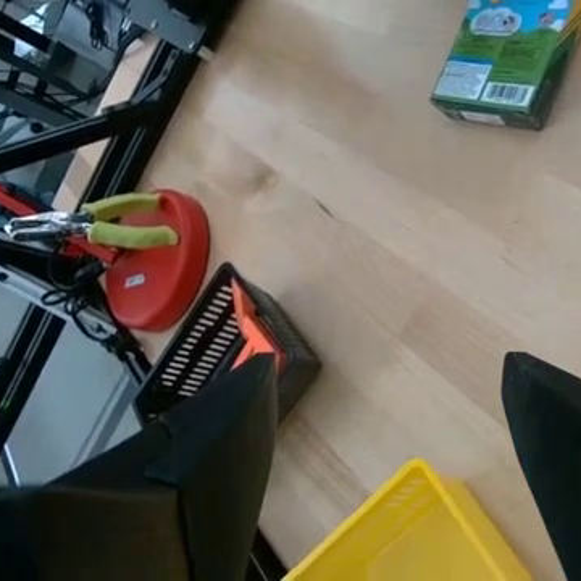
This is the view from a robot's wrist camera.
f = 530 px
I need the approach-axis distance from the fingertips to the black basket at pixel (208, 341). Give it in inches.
roughly 11.7 in
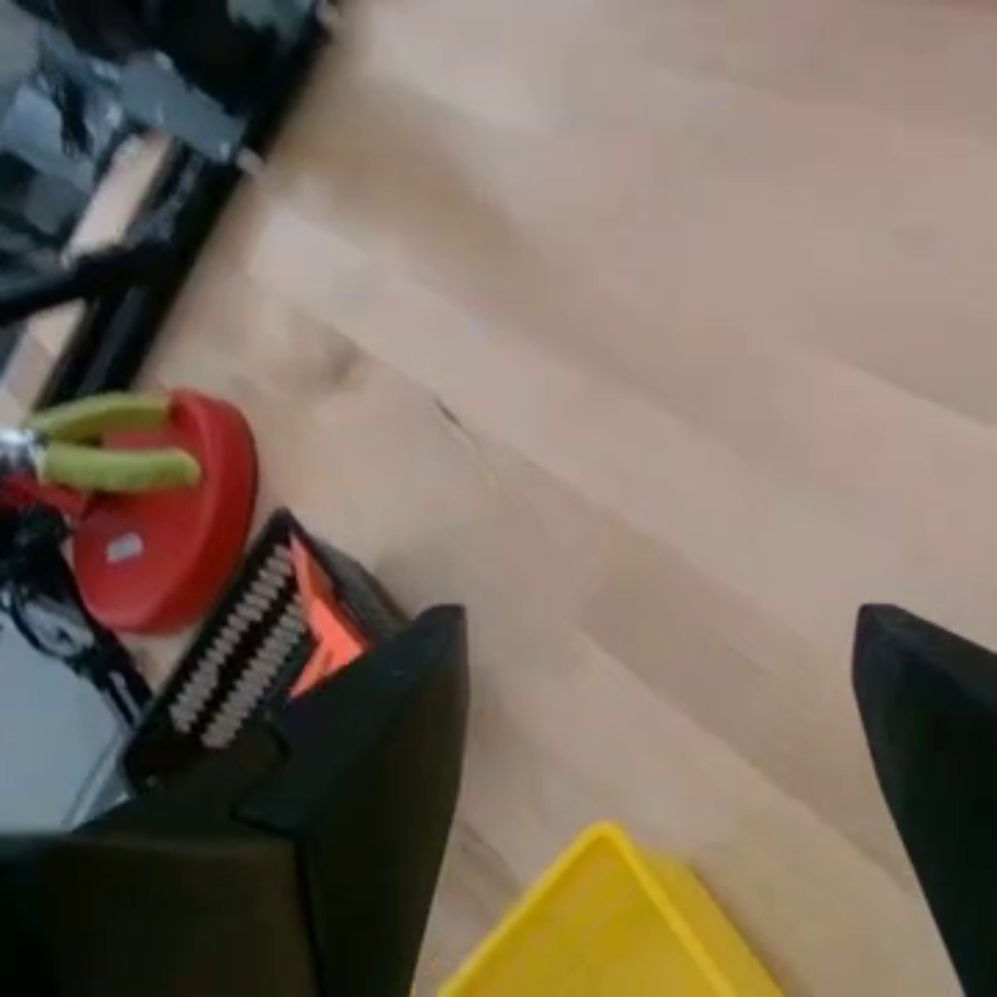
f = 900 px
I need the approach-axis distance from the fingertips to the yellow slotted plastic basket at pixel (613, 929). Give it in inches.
roughly 5.7 in
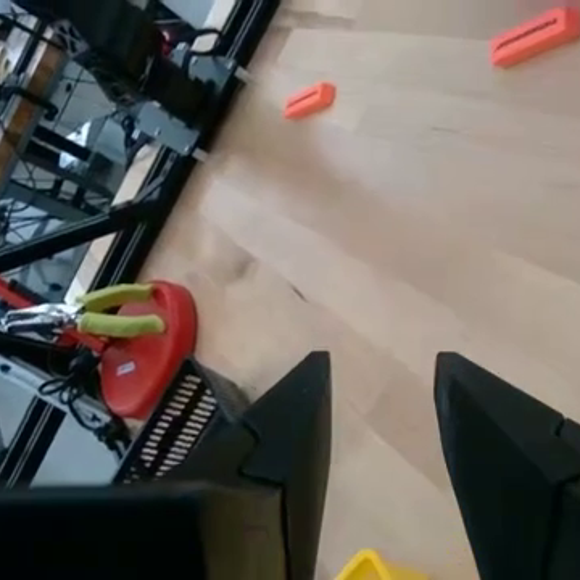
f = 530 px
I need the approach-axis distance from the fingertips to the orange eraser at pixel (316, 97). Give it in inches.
roughly 16.9 in
